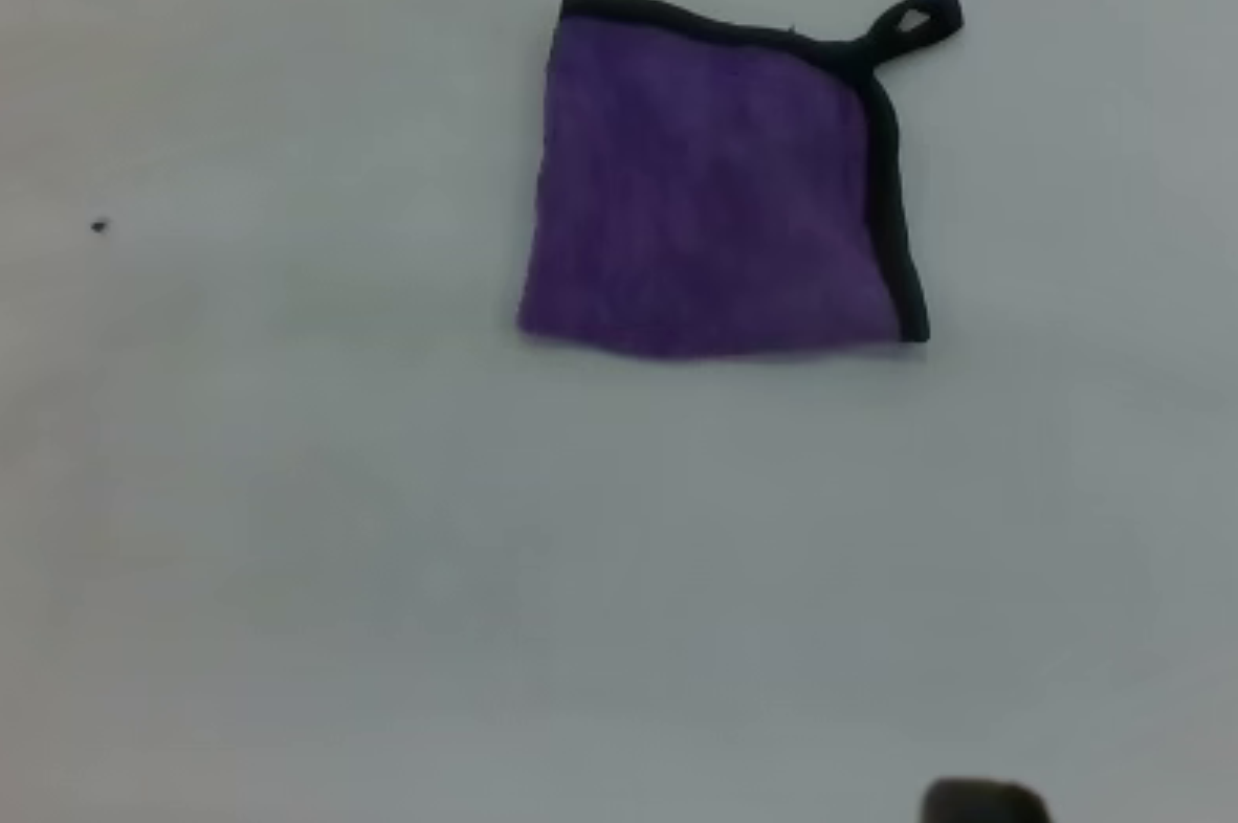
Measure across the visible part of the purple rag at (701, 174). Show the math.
Actual size ≈ 10.6 cm
Edge pixels: (543, 173), (898, 176)
Size in pixels = √((898 − 543)² + (176 − 173)²) = 355 px
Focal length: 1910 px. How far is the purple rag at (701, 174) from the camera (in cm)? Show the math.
Depth = focal length × actual size ÷ size in pixels = 1910 × 10.6 ÷ 355 = 57.0 cm
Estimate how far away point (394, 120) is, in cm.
58.8
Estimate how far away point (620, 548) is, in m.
0.52
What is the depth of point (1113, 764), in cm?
48.5
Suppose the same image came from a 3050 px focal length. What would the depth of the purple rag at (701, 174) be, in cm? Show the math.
Depth = focal length × actual size ÷ size in pixels = 3050 × 10.6 ÷ 355 = 91.1 cm
